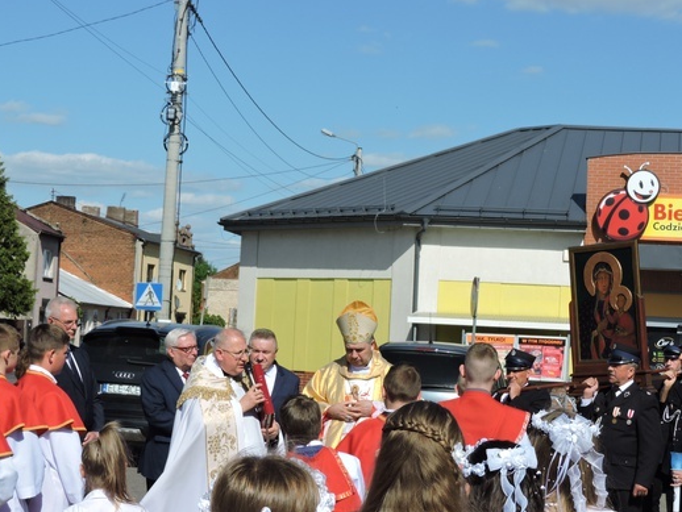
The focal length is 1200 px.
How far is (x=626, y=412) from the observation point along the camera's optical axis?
984 cm

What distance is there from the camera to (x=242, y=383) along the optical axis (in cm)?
796

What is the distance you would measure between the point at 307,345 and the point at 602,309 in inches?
601

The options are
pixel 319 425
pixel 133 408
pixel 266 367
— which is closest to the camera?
pixel 319 425

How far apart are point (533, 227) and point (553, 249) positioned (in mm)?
645

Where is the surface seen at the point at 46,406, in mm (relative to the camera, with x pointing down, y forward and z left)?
(986, 7955, 1931)

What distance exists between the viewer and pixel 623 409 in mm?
9853

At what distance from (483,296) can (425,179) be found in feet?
16.5

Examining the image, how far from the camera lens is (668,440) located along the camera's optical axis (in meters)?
10.6

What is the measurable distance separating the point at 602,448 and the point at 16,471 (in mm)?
4687

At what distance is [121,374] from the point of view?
15476mm

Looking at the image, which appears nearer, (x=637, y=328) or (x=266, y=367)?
(x=266, y=367)

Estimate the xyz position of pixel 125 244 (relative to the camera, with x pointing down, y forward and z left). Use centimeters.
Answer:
(-70, 7230, 1285)

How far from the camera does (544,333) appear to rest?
25041 millimetres

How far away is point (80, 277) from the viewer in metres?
72.6

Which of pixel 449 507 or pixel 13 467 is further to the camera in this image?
pixel 13 467

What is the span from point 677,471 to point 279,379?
301 cm

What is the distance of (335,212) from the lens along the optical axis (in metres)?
27.6

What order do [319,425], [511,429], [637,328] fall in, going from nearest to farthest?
[319,425]
[511,429]
[637,328]

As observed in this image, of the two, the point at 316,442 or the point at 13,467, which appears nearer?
the point at 316,442

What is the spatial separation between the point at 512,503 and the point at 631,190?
21158mm

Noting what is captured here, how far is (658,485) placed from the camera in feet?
38.5

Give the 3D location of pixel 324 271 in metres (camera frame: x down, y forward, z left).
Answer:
(0.36, 27.79, 0.38)
